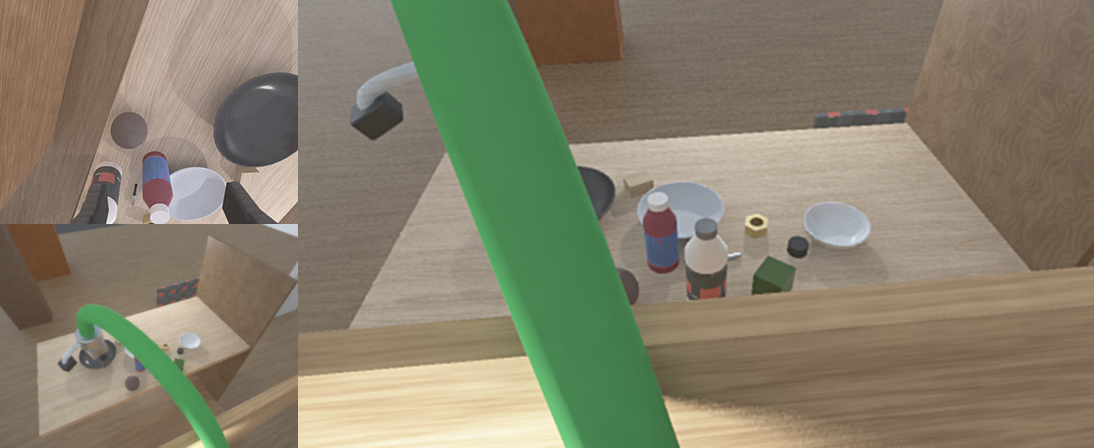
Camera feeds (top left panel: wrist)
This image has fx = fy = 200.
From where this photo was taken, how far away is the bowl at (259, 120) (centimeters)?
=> Approximately 39.0 cm.
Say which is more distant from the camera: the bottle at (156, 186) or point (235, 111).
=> Point (235, 111).
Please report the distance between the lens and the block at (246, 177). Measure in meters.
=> Approximately 0.415 m.
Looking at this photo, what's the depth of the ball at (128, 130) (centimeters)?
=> Approximately 32.1 cm.
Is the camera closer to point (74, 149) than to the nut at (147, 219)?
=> No.
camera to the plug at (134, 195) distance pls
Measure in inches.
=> Approximately 17.8 in.
